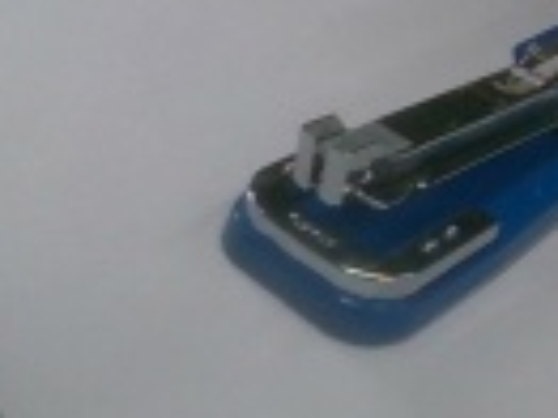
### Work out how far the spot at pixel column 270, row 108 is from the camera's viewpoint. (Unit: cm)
approximately 29.1 centimeters

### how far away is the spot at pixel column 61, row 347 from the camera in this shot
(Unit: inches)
approximately 7.9 inches

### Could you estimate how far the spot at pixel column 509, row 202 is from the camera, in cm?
approximately 24.3 centimeters

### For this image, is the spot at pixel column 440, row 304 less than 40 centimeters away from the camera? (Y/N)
Y

